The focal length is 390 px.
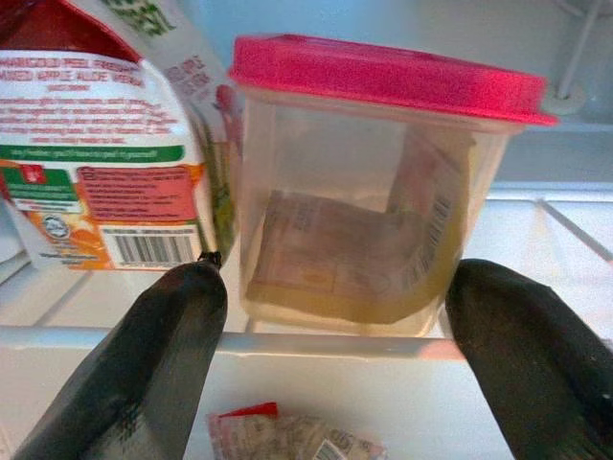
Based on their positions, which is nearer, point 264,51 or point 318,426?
point 264,51

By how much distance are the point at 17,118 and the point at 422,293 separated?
0.385ft

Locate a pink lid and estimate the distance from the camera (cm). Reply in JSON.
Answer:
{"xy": [388, 82], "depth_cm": 7.1}

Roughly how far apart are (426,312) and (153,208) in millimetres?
85

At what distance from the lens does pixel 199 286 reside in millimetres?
87

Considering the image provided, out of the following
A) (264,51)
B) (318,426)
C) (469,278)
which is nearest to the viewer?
(264,51)

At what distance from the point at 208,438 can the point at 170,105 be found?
0.23 m

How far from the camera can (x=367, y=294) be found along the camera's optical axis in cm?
10.3

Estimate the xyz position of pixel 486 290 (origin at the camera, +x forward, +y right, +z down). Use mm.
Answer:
(84, 38, 13)

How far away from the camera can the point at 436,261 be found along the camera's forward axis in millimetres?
96

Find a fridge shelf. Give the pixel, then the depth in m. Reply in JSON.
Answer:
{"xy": [316, 345], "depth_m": 0.105}

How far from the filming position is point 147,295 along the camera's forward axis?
76mm

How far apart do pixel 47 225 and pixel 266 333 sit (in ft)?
0.26

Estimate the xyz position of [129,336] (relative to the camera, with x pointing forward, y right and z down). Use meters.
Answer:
(0.065, -0.030, 0.018)

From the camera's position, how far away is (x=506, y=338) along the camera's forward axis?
0.246 feet

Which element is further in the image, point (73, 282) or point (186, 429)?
point (73, 282)

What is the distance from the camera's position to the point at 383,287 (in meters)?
0.10

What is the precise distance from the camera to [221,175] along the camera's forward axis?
5.13 inches

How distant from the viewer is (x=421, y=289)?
0.10m

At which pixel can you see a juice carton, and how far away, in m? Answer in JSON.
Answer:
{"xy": [106, 153], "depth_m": 0.109}
